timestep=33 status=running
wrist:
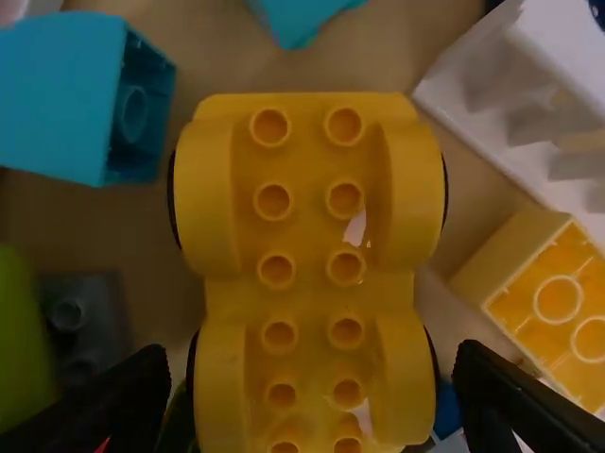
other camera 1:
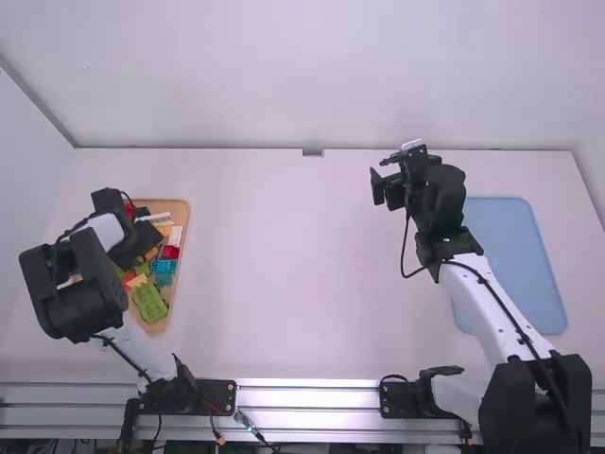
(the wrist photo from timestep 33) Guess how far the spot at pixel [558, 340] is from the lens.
approximately 0.098 metres

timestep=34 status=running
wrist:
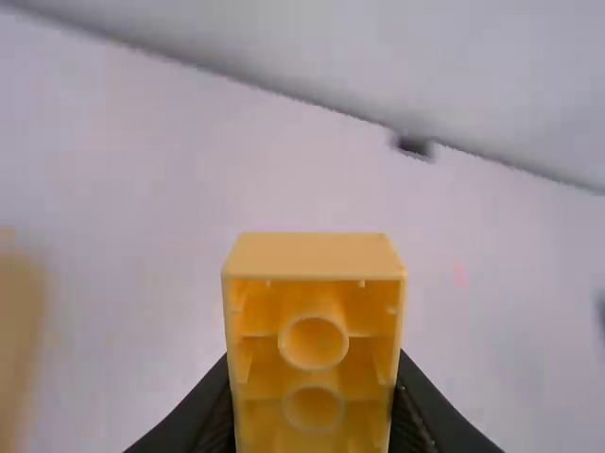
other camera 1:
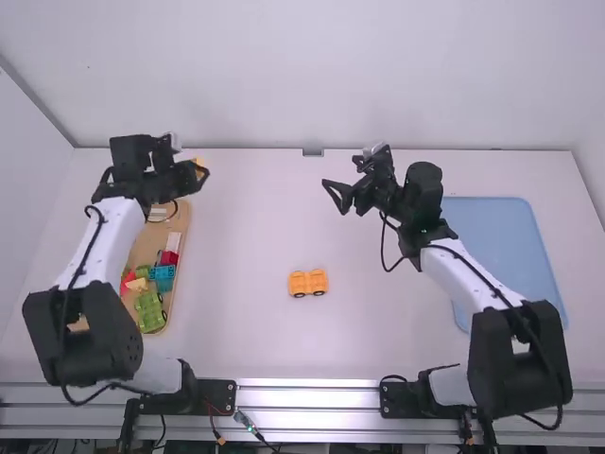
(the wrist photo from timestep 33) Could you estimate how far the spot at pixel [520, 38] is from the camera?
approximately 0.066 metres

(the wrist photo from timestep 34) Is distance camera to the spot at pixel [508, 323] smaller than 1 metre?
yes

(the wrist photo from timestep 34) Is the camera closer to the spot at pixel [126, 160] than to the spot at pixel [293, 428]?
no

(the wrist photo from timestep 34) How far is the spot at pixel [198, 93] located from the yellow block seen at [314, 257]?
approximately 0.312 metres

